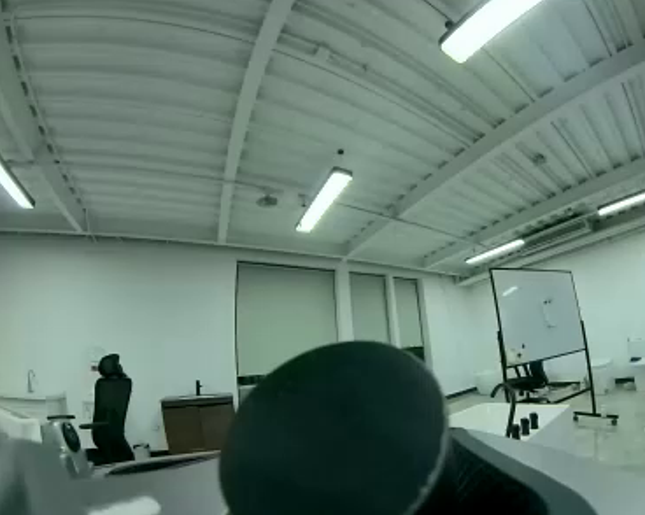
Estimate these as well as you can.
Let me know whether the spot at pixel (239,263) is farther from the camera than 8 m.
No.
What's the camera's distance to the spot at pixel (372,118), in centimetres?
211.2 cm.
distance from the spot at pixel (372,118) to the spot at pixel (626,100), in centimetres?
229.5 cm.
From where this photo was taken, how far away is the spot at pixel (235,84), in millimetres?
1878 mm.
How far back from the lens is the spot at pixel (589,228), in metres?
2.790 m.
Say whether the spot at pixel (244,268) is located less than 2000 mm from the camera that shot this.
No.
